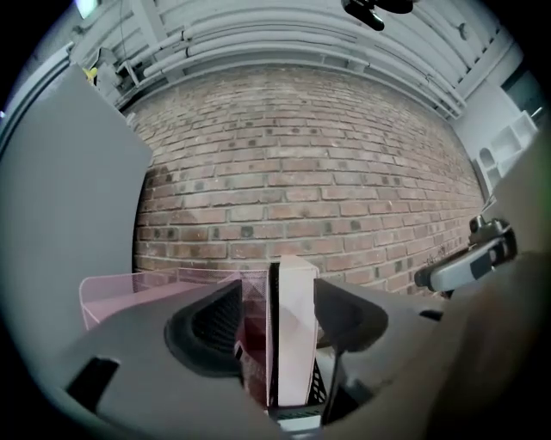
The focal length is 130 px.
which nearer the point at (330, 164) vs the point at (326, 282) = the point at (326, 282)
depth at the point at (201, 198) = 423 millimeters
est. distance the point at (161, 158) to the point at (171, 123) = 271 millimeters
the point at (301, 116) → the point at (330, 164) length = 292 millimeters
Euclidean distance the point at (326, 282) to the point at (201, 198) = 470 millimeters
depth order the point at (171, 123) vs the point at (188, 165) - farther = the point at (171, 123)
the point at (161, 158) distance from lens = 469 millimeters
